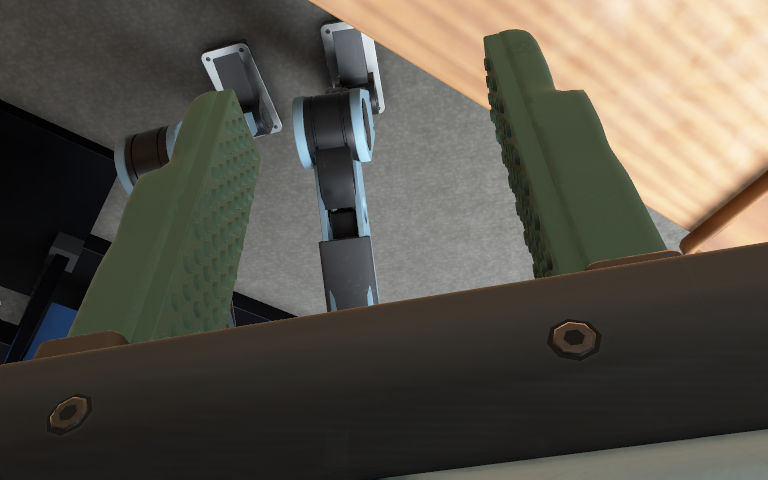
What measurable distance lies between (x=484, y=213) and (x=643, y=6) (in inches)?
42.98

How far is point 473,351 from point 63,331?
1475mm

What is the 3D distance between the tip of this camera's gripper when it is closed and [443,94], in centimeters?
117.5

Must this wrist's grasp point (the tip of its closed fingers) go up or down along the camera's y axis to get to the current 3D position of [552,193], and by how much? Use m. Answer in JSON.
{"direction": "down", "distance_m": 0.025}

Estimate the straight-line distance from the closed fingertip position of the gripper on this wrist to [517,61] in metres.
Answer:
0.038

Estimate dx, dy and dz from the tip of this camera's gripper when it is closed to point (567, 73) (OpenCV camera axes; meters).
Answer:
(0.126, -0.079, 0.285)

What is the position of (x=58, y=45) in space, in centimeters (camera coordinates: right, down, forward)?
(-60.0, -35.8, 120.5)

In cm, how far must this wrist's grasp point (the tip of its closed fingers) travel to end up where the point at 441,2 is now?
27.9

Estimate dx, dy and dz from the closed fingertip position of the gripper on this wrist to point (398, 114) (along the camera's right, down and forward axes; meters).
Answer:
(0.034, -0.221, 1.168)

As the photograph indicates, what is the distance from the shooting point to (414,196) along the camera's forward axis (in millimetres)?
1455

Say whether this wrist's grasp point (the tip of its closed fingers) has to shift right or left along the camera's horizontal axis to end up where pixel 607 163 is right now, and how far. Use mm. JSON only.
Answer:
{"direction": "right", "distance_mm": 38}

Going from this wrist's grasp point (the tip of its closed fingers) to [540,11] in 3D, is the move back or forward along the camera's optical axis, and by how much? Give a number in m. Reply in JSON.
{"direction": "forward", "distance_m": 0.257}

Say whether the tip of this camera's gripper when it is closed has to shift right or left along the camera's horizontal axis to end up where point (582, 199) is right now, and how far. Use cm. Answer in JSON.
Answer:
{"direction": "right", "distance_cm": 3.2}

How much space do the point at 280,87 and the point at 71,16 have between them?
1.267ft

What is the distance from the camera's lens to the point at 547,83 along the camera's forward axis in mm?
120

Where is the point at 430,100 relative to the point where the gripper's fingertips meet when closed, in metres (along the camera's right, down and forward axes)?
(0.097, -0.245, 1.149)

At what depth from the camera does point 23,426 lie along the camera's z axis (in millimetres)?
66

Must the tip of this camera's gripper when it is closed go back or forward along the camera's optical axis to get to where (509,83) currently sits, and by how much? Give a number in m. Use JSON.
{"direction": "back", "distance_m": 0.027}

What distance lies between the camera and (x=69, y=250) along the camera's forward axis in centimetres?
144.0

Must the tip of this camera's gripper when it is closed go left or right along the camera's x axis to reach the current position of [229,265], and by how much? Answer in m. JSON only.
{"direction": "left", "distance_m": 0.025}
